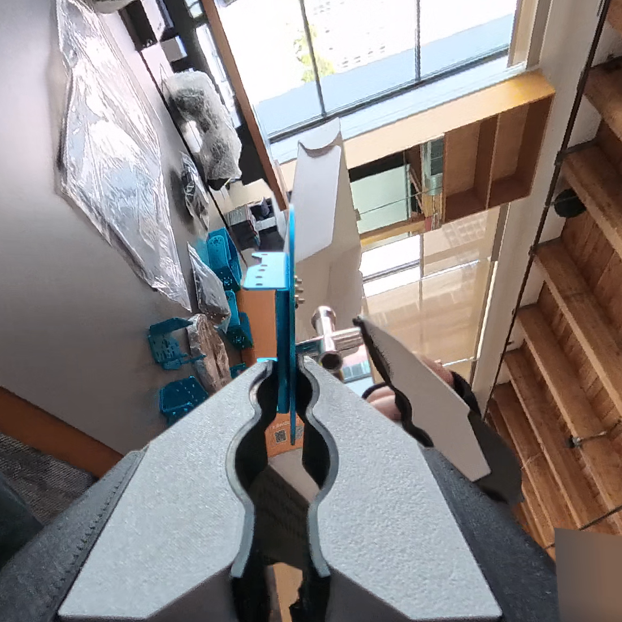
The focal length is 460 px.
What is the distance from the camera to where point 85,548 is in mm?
66

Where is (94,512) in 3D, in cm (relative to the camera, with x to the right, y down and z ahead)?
(-3.9, 3.6, 7.4)

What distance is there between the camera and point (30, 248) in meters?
0.26

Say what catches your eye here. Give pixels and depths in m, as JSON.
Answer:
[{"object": "blue bracket", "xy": [264, 272], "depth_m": 0.130}, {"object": "wrench", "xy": [329, 328], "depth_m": 0.178}, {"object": "blue round metal plate", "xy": [289, 318], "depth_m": 0.125}]

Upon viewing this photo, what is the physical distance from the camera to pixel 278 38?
12.500 feet

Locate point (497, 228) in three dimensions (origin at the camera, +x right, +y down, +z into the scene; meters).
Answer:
(2.003, -0.824, 5.349)

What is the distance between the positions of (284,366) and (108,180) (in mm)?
330

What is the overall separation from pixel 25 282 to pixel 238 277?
0.48 m

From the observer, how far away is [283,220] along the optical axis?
1.20 metres

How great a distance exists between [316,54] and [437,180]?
1357 mm

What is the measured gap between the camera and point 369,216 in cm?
438.7

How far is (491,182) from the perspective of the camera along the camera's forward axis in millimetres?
4376

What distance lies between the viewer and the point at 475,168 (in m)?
4.60

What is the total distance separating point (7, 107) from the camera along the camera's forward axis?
0.29 meters
